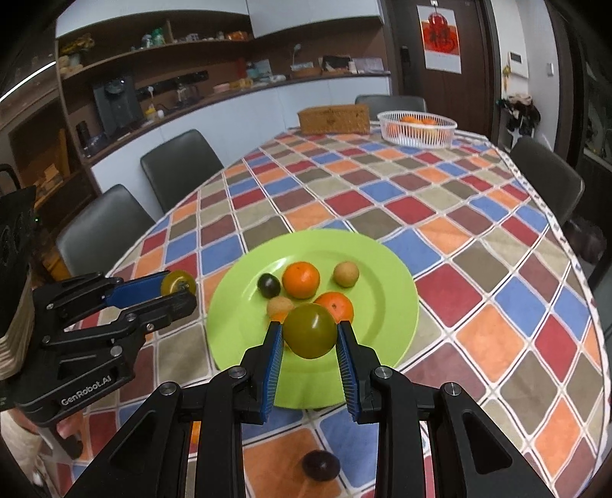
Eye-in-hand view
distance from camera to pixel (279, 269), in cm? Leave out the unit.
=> 28.5
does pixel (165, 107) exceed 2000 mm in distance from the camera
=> no
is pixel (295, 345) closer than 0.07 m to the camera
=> no
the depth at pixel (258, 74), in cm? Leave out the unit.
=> 164.9
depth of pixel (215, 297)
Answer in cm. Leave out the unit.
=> 25.1
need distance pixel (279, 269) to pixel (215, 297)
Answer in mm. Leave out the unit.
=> 84
